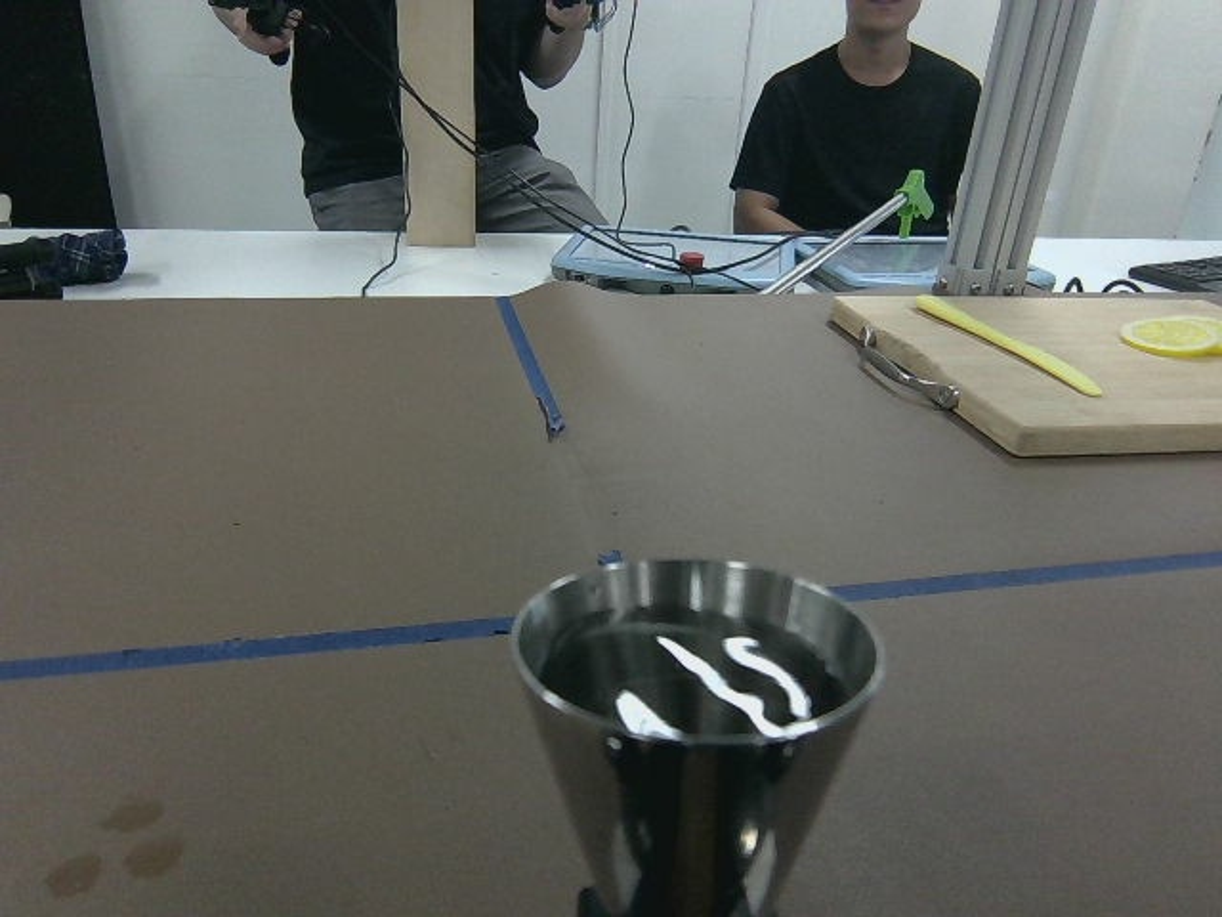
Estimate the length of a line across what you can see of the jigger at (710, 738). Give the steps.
Physical size ≈ 3.8 cm
Edges: (543, 738), (850, 738)
Size in the image = 850 - 543 = 307 px
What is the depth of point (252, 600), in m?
0.317
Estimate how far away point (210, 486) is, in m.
0.388
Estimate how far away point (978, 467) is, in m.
0.451
